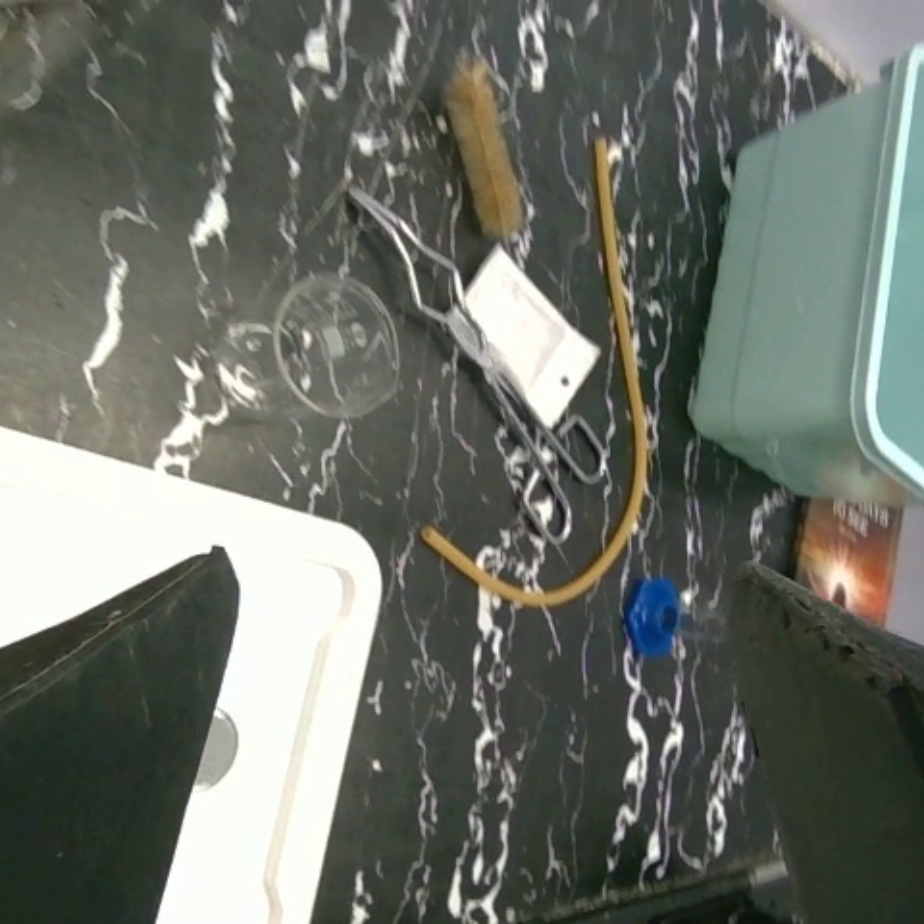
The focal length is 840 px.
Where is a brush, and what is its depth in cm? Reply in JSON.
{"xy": [470, 101], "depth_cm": 44.7}
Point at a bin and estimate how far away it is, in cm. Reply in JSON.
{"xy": [846, 395], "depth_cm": 49.3}
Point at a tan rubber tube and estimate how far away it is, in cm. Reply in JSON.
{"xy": [534, 597], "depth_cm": 49.8}
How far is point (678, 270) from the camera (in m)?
0.606
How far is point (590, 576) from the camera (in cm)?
53.1
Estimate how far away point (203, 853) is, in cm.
34.9
